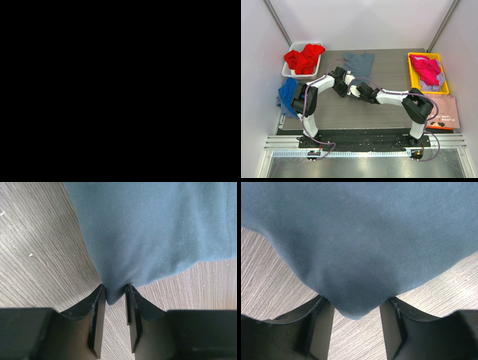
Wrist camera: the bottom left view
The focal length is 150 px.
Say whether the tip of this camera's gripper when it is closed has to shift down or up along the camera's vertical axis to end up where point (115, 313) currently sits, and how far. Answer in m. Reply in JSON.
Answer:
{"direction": "down", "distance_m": 0.038}

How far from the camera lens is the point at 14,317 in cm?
3.3

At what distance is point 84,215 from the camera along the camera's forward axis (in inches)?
4.35

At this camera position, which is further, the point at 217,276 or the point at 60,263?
the point at 217,276

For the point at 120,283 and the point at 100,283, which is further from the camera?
the point at 100,283

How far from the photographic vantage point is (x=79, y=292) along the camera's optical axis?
0.156 metres

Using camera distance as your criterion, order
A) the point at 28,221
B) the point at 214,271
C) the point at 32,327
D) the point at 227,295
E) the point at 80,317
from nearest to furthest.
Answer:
the point at 32,327, the point at 80,317, the point at 28,221, the point at 214,271, the point at 227,295

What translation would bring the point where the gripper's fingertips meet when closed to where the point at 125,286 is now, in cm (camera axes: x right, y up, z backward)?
(0.9, 0.3, 0.4)

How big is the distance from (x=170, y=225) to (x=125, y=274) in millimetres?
67

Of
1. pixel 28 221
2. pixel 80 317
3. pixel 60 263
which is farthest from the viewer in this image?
pixel 60 263

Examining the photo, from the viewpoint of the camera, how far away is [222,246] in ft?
0.517

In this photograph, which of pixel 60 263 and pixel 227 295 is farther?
pixel 227 295

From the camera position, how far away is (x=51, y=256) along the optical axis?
5.13 inches

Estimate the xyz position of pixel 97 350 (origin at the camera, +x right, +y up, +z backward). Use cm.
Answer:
(-1.4, -5.0, -9.1)

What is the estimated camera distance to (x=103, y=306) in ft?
0.381

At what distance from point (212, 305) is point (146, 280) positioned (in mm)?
222

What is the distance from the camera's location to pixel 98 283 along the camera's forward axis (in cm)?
16.2

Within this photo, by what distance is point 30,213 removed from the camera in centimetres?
11.2

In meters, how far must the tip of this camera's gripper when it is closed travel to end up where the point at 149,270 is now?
0.040

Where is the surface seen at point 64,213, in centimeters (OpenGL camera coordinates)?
(-4.6, 4.8, -12.3)

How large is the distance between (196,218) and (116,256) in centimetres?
9.3

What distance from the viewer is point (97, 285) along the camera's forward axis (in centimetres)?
16.2

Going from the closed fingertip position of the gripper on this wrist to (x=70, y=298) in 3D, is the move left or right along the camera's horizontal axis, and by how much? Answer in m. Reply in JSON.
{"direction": "left", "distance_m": 0.049}

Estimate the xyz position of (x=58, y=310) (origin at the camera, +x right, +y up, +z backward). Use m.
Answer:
(-0.064, -0.041, -0.152)

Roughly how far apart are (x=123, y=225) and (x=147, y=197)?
31mm

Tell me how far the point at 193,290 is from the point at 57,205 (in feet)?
0.779

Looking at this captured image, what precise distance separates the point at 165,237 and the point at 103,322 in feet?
0.328
